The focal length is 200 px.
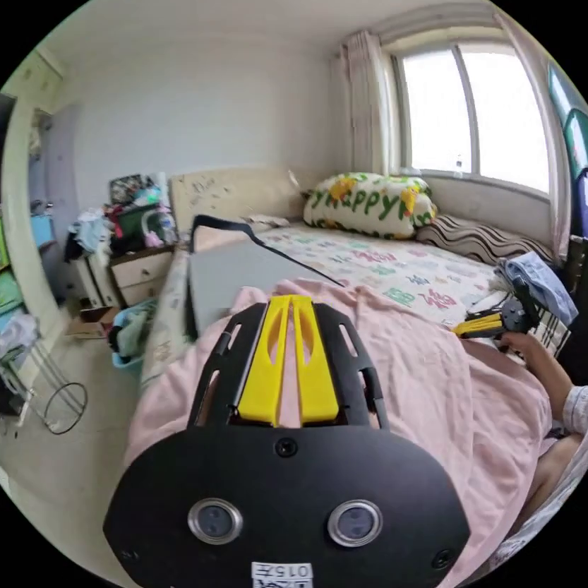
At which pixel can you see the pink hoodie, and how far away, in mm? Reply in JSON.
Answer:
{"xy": [430, 384], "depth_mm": 263}

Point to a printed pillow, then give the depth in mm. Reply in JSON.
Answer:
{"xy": [366, 204], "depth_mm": 1323}

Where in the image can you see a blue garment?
(539, 282)

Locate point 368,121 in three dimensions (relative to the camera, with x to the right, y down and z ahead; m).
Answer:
(0.780, -1.774, 1.478)

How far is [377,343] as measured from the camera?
360 mm

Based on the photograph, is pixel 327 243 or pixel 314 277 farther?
pixel 327 243

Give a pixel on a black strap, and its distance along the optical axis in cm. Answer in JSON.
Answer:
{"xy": [226, 224], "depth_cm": 140.5}

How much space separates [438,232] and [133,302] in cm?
239.0

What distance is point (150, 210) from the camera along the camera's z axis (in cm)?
127.3

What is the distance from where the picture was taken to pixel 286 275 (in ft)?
2.427

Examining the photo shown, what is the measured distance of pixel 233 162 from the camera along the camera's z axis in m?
1.751

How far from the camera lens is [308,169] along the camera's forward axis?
206.4cm

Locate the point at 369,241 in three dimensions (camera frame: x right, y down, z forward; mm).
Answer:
(516, -359, 1264)

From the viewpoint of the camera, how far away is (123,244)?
122.3 cm

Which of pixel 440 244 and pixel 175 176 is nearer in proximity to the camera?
pixel 440 244

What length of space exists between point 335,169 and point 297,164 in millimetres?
532

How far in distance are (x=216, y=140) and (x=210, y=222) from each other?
113.8 centimetres

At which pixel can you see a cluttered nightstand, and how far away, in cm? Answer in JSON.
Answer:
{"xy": [137, 271], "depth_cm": 124.3}

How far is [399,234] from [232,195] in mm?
1598

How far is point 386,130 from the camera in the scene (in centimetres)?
143.2

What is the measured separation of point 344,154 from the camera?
196.5 centimetres

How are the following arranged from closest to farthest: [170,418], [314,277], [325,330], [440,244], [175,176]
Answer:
[325,330] → [170,418] → [314,277] → [440,244] → [175,176]
